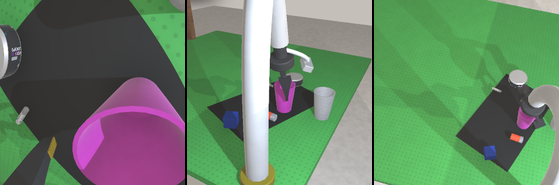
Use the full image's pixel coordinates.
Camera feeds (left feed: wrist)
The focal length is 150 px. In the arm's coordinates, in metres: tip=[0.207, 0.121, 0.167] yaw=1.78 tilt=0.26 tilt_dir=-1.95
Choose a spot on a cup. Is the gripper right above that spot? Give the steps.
Cup: at (135, 139)
Spot straight below the gripper: (133, 99)
Gap right in the image ≈ 0.005 m
Gap up in the image ≈ -0.029 m
Image right, in the arm's axes = (cos(yaw), sin(yaw)) = (cos(1.78), sin(1.78)) = (-0.208, 0.978)
Image up, in the arm's axes = (-sin(yaw), cos(yaw)) = (-0.978, -0.208)
Move = gap right * image right + gap up * image up = 0.005 * (-0.208, 0.978) + (-0.029) * (-0.978, -0.208) = (0.027, 0.011) m
New position = tip + move = (0.207, 0.121) + (0.027, 0.011) = (0.234, 0.132) m
Distance to move = sqrt(0.027^2 + 0.011^2) = 0.029 m
Lined up (within 0.02 m)? 0.029 >= 0.02, so no
